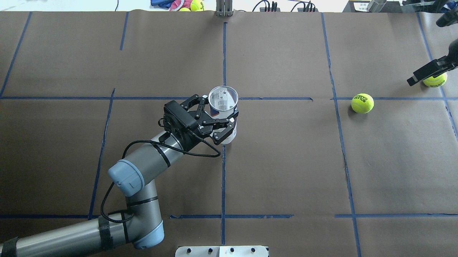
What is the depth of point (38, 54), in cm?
95.4
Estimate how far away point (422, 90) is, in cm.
91.3
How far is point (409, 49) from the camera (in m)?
0.977
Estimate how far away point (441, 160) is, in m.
0.823
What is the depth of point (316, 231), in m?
0.742
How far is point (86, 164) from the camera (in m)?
0.811
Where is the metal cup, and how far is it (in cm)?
(374, 6), 107.9 cm
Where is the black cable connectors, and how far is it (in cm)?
(309, 7), 111.9 cm
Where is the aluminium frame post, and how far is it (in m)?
(223, 7), 0.991 m
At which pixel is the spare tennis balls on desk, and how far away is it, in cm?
(196, 5), 111.0 cm
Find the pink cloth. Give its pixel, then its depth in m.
(187, 3), 1.154 m
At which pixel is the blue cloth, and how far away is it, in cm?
(163, 4), 117.7 cm
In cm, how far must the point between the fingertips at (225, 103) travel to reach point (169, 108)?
18.5
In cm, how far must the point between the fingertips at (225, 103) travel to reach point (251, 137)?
22.1
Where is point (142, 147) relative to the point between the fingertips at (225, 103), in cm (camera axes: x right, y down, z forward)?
-17.9, 10.9, -12.7
